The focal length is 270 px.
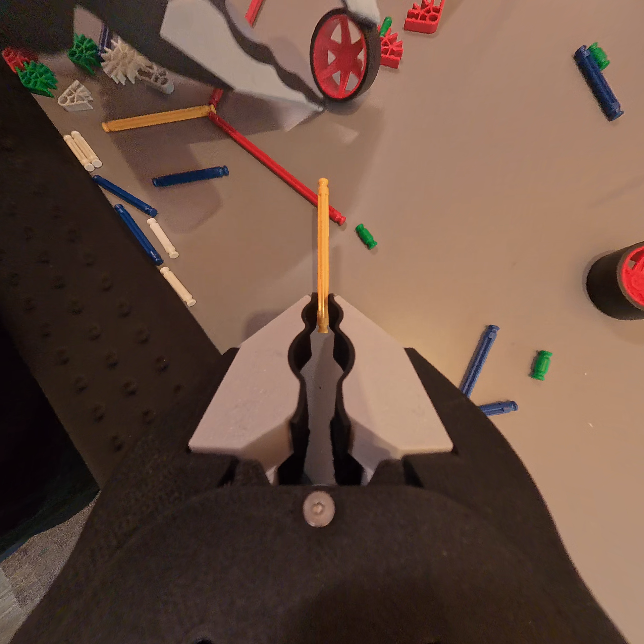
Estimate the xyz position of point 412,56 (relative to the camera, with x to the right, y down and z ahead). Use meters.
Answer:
(0.066, -0.194, 0.197)

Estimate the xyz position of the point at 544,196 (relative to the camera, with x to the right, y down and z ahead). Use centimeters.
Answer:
(14.6, -8.2, 17.8)

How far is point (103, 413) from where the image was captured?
0.16m

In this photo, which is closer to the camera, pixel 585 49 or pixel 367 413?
pixel 367 413

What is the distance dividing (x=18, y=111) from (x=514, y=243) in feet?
1.19

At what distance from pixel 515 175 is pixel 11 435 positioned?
387 millimetres

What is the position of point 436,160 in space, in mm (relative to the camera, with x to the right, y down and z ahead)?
(79, -112, 187)

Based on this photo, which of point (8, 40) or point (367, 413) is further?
point (8, 40)

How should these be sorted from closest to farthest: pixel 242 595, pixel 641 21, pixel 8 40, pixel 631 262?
pixel 242 595 < pixel 8 40 < pixel 631 262 < pixel 641 21

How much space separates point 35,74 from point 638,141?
44.3cm

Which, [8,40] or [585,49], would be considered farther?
[585,49]

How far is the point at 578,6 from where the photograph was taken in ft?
0.63

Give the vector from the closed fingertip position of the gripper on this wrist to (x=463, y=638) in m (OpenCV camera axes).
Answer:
(0.019, 0.058, -0.116)

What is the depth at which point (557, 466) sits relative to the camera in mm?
158

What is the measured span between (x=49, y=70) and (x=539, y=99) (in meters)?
0.37

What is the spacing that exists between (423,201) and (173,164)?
18.4 centimetres

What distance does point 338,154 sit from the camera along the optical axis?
0.634 ft

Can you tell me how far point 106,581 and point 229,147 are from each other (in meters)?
0.23

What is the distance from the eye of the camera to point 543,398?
0.535 ft

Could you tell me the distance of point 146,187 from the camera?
0.660ft

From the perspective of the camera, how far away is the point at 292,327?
104 millimetres

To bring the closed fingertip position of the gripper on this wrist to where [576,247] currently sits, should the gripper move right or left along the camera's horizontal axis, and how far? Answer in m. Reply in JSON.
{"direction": "right", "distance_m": 0.162}

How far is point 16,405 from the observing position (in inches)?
7.50

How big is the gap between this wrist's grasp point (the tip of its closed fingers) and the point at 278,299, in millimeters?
44

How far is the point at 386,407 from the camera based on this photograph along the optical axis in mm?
74

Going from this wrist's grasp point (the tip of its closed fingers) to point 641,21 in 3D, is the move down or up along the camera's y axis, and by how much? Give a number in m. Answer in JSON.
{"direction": "up", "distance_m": 0.193}

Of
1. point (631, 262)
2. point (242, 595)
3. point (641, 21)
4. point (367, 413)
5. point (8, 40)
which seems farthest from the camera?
point (641, 21)
